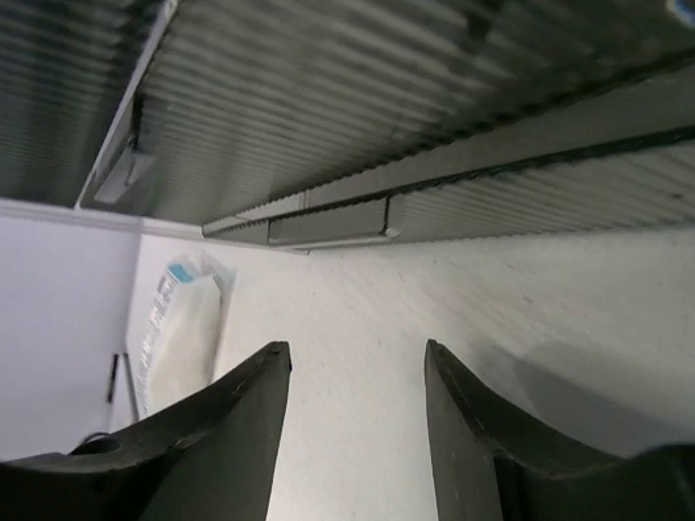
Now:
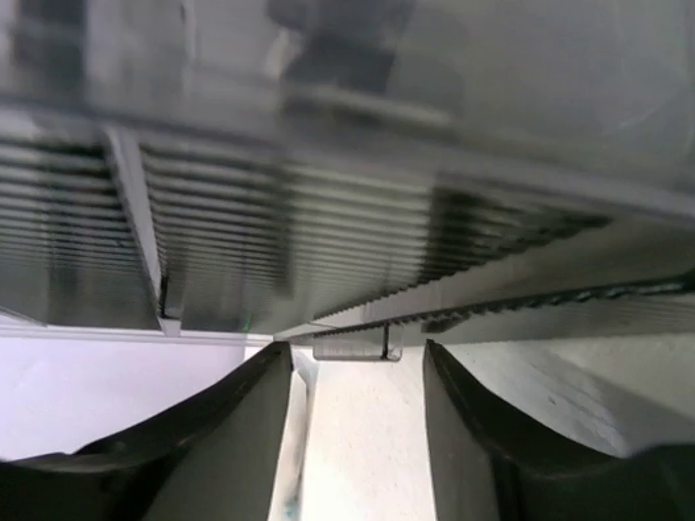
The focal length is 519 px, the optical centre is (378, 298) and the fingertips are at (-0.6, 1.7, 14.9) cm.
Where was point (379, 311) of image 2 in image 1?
[382, 179]
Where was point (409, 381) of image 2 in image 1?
[352, 284]
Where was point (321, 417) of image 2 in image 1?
[237, 325]
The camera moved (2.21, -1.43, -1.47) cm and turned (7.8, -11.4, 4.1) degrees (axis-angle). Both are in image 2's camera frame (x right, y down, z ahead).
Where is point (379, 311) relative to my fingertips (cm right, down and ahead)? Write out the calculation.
In image 1: (382, 179)
Lens distortion: small
Corrected for the turn = (382, 179) rotated by (-7.8, 11.4, -4.1) degrees = (480, 246)
Parallax in x = 480 - 379 = 101 px
Pixels from centre = 480 - 378 = 102 px
Depth = (focal length * move right - pixels from centre * move ahead) / parallax = (519 * 2.21 - 102 * (-1.47)) / 101 = (1146.99 - (-149.94)) / 101 = 1296.93 / 101 = 12.8 cm
Right of the camera = (x - centre x) * depth / focal length = (379 - 378) * 12.8 / 519 = 0.0 cm
Down from the camera = (y - centre y) * depth / focal length = (311 - 298) * 12.8 / 519 = 0.3 cm
From the fingertips = (right, down, depth) - fingertips = (0.0, 0.3, 12.8) - (-0.6, 1.7, 14.9) = (0.6, -1.4, -2.1) cm
Between the fingers? no
